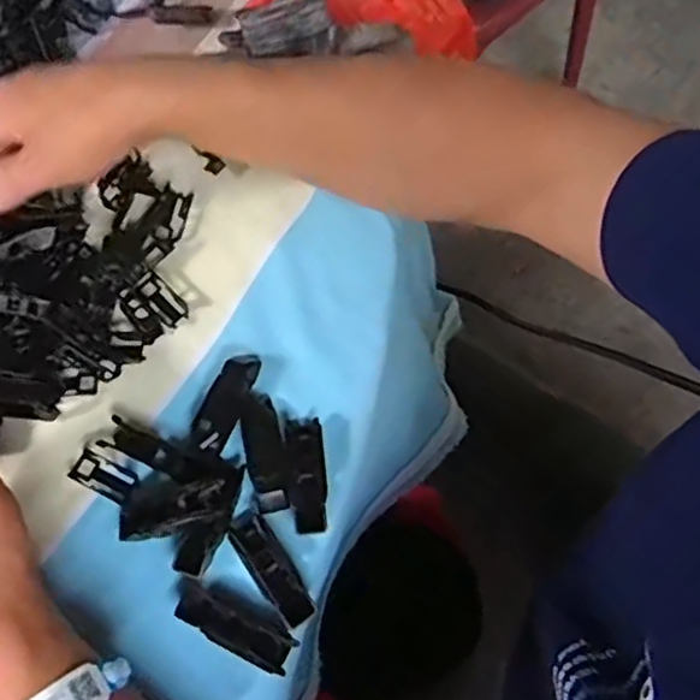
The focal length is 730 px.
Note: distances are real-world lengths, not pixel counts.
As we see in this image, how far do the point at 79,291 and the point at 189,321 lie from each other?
71 millimetres

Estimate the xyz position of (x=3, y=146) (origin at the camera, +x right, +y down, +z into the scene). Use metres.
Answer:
(-0.206, -0.121, 0.431)

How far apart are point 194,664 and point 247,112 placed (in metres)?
0.31

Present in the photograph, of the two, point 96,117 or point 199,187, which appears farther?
point 199,187

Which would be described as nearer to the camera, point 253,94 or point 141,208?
point 253,94

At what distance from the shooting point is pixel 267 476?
0.42 m

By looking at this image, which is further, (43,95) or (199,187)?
(199,187)

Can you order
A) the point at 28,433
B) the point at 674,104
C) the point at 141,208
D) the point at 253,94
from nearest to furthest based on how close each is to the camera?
1. the point at 253,94
2. the point at 28,433
3. the point at 141,208
4. the point at 674,104

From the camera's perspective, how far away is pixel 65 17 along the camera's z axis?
1.891ft

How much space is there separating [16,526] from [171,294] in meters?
0.18

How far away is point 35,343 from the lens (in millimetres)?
447

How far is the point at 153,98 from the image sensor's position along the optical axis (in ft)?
1.32

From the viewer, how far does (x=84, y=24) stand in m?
0.57

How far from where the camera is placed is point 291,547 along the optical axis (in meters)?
0.42

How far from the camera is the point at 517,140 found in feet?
1.26

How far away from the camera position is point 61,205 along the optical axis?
0.48 metres

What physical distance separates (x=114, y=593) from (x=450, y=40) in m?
0.43

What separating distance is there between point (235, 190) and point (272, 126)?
103 mm

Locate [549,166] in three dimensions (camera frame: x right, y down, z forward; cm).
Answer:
(10.6, -9.7, 38.6)

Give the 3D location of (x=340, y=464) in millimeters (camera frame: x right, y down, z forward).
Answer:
(-5, 69, 436)

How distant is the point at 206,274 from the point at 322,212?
89 mm

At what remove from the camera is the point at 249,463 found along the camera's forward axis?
426 millimetres

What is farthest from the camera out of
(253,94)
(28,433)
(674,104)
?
(674,104)
